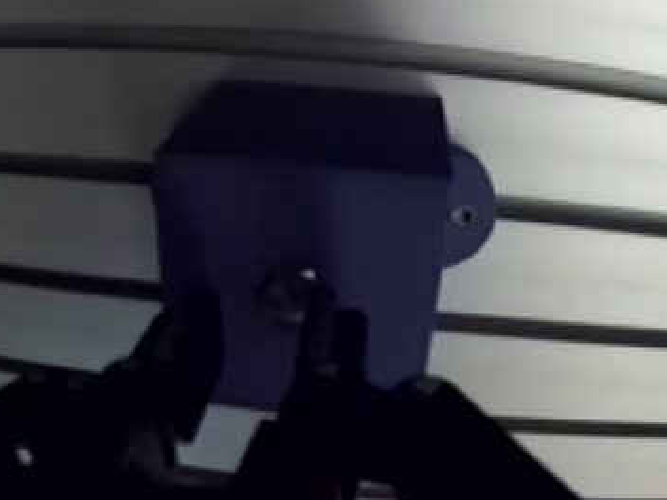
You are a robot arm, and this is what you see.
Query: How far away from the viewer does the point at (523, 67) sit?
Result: That's 23.0 centimeters.
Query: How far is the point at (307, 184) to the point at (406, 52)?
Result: roughly 8.0 centimeters
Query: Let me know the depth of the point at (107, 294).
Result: It's about 28.5 centimeters away.
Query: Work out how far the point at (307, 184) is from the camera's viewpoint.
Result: The depth is 17.5 centimeters.
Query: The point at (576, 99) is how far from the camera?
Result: Somewhere near 22.7 centimeters.
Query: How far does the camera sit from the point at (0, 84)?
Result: 24.4 centimeters or so.
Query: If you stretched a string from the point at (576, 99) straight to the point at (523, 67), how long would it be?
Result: About 2.1 centimeters apart.
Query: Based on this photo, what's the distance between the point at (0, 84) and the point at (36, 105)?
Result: Straight line: 1.7 centimeters.
